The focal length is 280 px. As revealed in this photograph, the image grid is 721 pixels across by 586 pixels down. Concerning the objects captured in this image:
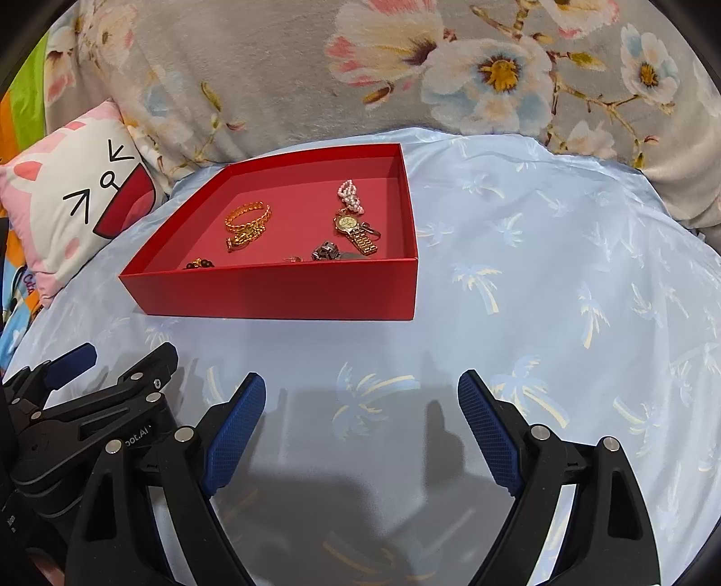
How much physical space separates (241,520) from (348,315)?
0.14 meters

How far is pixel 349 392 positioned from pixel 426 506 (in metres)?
0.07

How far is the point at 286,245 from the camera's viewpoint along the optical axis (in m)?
0.25

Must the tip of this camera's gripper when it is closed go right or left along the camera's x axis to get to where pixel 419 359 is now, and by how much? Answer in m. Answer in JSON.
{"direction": "right", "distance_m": 0.032}

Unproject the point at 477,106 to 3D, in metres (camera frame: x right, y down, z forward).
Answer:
(0.184, -0.313, 0.334)

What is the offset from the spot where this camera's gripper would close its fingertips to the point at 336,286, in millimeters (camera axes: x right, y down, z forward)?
(-16, -46, 31)

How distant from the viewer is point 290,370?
0.523 ft

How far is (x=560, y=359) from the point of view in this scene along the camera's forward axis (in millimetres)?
141

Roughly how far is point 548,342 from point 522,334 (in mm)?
19

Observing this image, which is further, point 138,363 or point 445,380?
point 445,380

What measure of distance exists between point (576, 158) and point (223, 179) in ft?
1.89

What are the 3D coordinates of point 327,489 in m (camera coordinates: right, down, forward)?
(-0.016, 0.087, 0.109)

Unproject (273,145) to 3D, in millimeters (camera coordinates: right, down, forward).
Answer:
(-161, -287, 433)

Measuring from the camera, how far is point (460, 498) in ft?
0.33

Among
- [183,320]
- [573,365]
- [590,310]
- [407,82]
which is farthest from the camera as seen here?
[407,82]

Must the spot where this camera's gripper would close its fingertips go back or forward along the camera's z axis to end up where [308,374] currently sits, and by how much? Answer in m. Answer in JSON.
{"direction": "forward", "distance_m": 0.027}

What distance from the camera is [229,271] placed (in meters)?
0.16

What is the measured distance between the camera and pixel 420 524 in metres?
0.09

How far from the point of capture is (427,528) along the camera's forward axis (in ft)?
0.30

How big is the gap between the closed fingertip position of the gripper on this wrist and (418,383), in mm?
35

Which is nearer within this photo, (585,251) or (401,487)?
(401,487)

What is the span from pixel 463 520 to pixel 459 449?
1.46 inches

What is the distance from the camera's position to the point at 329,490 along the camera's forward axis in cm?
10.9

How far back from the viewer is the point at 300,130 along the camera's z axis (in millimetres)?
412

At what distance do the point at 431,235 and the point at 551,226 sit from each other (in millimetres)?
134

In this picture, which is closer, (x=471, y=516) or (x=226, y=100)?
(x=471, y=516)

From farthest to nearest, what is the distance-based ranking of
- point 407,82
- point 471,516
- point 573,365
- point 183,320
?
point 407,82 → point 183,320 → point 573,365 → point 471,516
